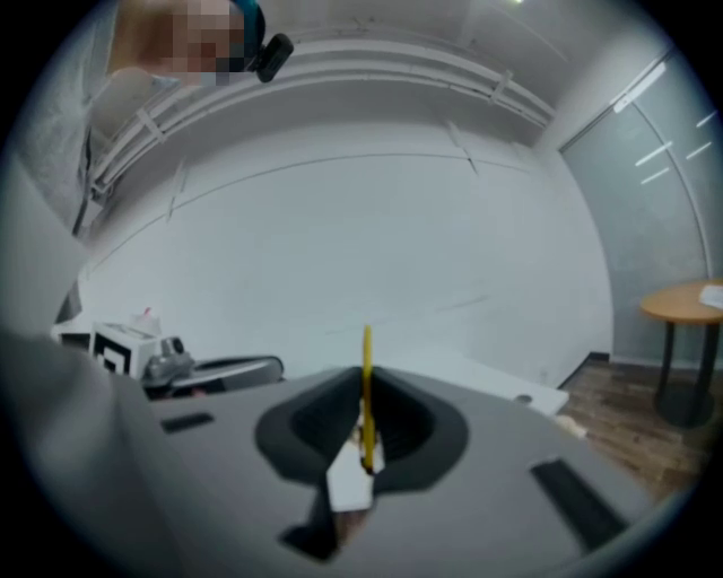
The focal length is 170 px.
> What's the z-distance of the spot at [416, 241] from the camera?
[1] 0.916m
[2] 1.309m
1
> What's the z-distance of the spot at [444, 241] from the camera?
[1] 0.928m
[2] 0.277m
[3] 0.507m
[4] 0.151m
1
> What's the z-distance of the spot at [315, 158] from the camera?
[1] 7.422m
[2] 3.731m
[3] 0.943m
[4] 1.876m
3
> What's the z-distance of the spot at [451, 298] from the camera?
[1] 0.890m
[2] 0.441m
1
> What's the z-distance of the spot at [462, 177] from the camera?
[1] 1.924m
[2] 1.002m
2
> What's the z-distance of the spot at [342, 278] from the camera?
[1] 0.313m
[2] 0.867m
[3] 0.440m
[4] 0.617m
2
